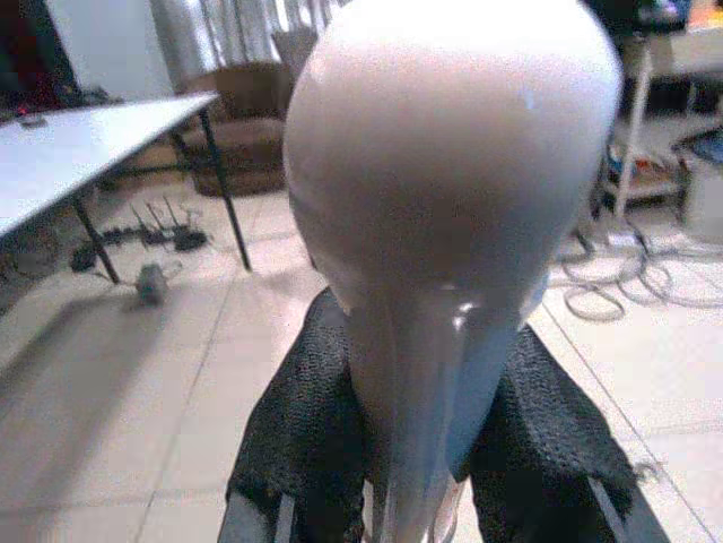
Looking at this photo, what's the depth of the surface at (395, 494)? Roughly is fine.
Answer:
approximately 7 centimetres
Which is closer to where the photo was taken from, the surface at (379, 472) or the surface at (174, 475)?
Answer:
the surface at (379, 472)
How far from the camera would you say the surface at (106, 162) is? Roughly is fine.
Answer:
approximately 83 centimetres
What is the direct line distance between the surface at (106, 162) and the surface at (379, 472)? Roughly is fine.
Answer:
approximately 92 centimetres
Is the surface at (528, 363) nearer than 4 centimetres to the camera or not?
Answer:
no
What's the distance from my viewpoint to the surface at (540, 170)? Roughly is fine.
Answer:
approximately 6 centimetres
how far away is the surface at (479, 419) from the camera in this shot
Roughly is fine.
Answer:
approximately 6 centimetres
